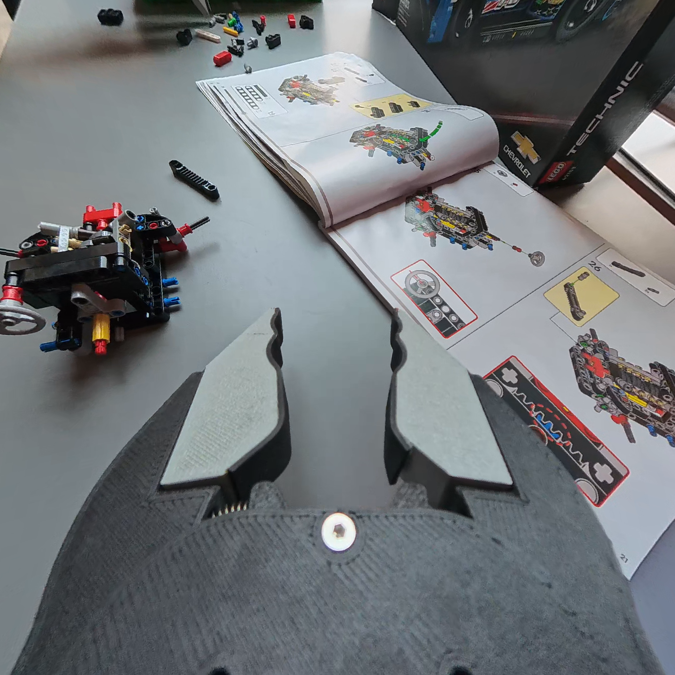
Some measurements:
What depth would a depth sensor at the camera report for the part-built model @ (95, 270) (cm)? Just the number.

14.3

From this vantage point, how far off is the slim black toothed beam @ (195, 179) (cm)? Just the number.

23.7

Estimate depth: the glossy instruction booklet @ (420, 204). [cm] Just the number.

24.1

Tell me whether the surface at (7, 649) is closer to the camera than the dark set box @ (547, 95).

yep

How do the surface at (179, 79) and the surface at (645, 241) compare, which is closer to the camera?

surface at (645, 241)

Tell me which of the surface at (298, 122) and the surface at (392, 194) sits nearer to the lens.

surface at (392, 194)

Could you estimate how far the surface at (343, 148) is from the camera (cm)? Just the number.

23.8

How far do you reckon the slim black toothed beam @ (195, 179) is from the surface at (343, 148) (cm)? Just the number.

12.6

